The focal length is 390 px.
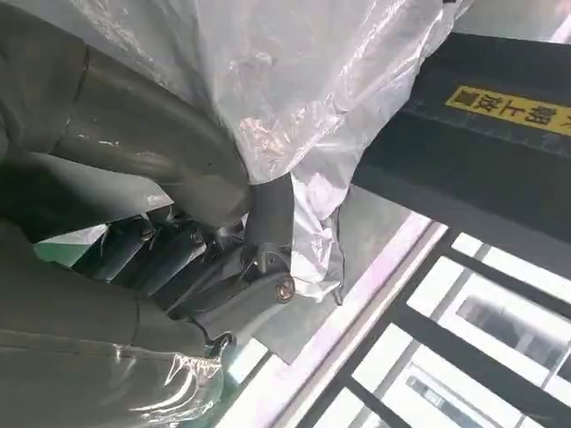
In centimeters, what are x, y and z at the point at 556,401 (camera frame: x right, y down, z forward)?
(158.9, 110.7, 234.7)

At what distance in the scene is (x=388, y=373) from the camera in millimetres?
2630

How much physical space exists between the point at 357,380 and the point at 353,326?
389 mm

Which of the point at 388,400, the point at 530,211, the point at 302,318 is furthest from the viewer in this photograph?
the point at 388,400

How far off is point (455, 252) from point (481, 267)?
26.5 cm

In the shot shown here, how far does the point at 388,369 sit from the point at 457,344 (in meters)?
0.48

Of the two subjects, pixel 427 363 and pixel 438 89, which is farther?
pixel 427 363

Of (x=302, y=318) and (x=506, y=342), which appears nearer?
(x=302, y=318)

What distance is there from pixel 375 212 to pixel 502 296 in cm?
265.3

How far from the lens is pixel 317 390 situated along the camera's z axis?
252.5cm

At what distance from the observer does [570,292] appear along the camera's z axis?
2644 mm

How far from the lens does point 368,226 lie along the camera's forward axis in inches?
23.15

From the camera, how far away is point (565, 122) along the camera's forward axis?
0.767 feet

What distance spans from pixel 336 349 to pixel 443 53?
246.5 cm

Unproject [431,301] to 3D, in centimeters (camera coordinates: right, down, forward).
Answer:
(101.2, 61.5, 275.0)

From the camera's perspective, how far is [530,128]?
24.0 centimetres

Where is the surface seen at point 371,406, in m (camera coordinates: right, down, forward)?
(0.554, 1.249, 2.521)

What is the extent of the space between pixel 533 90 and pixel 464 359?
2.73m

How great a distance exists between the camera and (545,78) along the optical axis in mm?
256

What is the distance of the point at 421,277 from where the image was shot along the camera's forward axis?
8.622 feet

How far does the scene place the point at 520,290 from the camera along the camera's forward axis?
8.885 ft

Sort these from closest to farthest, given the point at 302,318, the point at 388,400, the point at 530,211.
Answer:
1. the point at 530,211
2. the point at 302,318
3. the point at 388,400

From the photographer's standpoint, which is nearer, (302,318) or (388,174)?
(388,174)
